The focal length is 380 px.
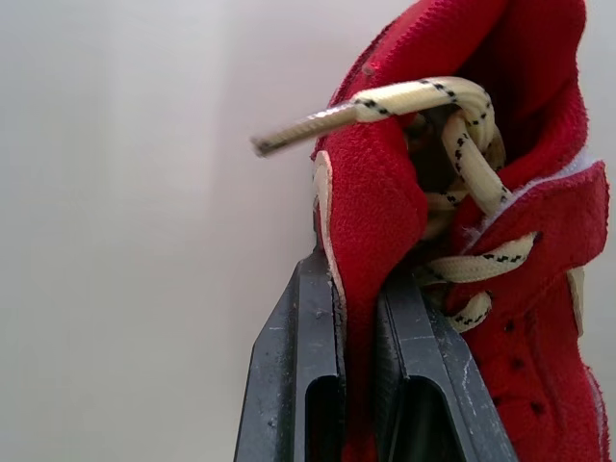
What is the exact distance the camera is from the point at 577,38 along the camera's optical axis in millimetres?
70

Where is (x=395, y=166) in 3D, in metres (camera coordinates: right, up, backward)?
(0.015, 0.011, -0.066)

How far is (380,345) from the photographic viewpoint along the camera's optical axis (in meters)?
0.068

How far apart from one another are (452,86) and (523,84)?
20 millimetres

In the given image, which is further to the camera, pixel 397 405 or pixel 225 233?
pixel 225 233

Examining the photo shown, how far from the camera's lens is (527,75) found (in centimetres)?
7.4

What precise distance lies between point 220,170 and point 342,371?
66 millimetres

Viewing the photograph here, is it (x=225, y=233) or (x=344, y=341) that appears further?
(x=225, y=233)

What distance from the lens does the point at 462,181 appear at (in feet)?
0.249

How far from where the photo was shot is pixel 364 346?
0.074 m

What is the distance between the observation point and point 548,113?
0.249 ft

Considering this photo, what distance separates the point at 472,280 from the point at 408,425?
3.0cm

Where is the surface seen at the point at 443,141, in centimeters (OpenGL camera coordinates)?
(2.7, 1.8, -7.7)

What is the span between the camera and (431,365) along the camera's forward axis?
6.0cm

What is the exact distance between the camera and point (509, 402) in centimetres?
8.6

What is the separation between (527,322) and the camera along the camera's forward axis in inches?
3.36

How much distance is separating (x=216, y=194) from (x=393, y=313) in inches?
2.37

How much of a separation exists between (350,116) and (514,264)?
4.3 centimetres

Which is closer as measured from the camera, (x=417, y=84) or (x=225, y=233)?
(x=417, y=84)

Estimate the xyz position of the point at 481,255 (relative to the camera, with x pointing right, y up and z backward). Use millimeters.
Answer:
(34, -5, -74)
